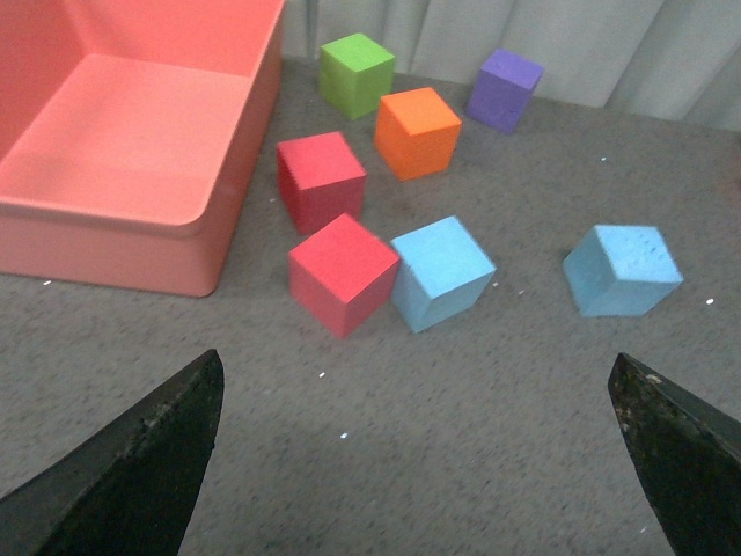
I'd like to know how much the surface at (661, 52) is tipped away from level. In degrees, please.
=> 86
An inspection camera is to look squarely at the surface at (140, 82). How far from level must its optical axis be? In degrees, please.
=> 89
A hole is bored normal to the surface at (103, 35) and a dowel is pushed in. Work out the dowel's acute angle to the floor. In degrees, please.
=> 2
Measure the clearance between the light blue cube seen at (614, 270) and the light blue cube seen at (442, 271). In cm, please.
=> 9.9
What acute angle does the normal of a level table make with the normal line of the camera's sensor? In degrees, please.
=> 37
